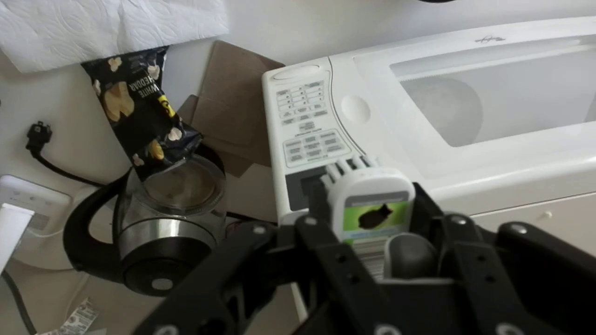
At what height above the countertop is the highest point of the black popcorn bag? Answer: approximately 11.2 centimeters
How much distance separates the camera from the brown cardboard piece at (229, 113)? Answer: approximately 54.9 centimeters
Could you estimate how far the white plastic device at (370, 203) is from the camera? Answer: approximately 14.9 centimeters
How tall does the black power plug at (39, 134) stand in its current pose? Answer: approximately 2.2 centimeters
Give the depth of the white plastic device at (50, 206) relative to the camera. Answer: approximately 60.4 centimeters
